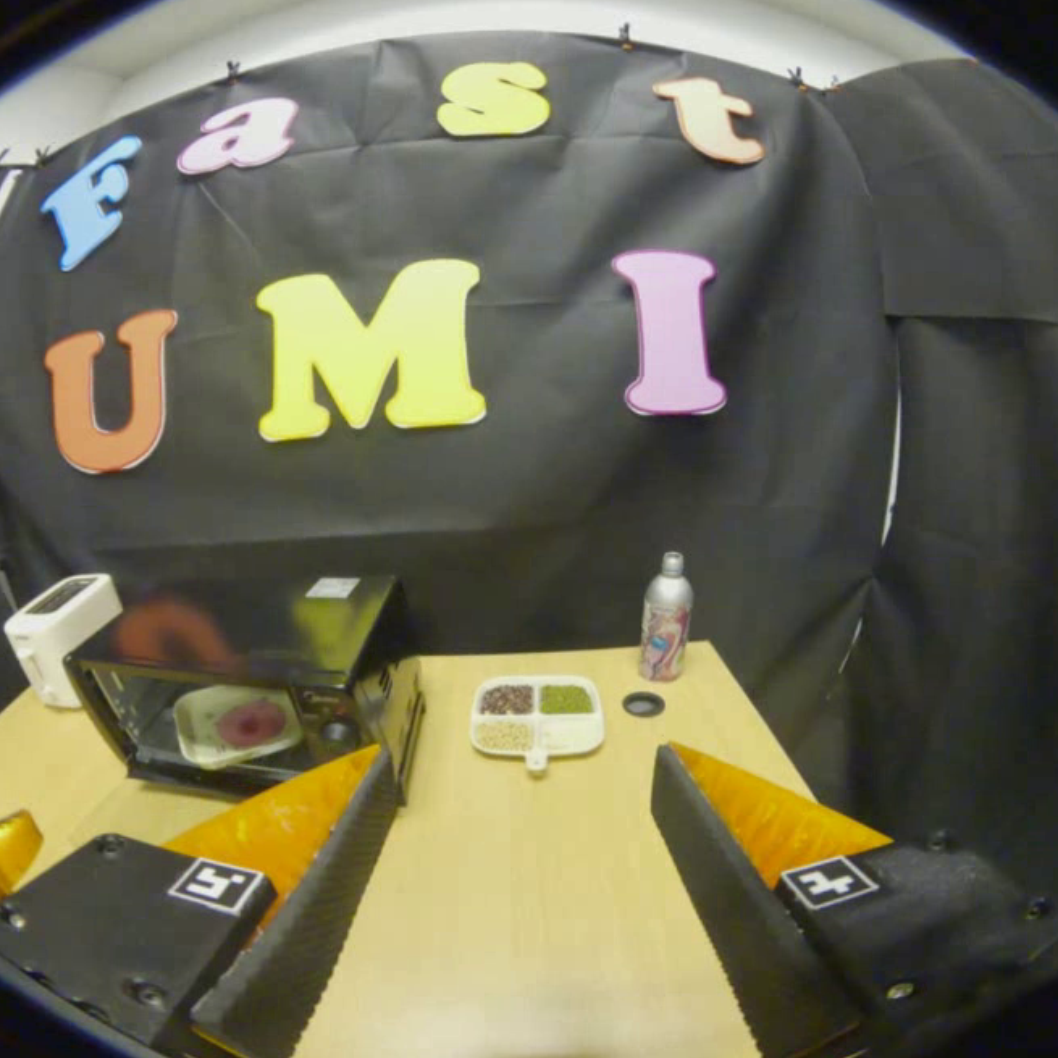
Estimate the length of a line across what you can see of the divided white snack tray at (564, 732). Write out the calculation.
Actual size ≈ 15.8 cm
Edge pixels: (472, 717), (601, 717)
Size in pixels = 601 − 472 = 129 px
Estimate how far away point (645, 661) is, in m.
0.674
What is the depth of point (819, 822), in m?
0.086
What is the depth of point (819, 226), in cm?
59.3
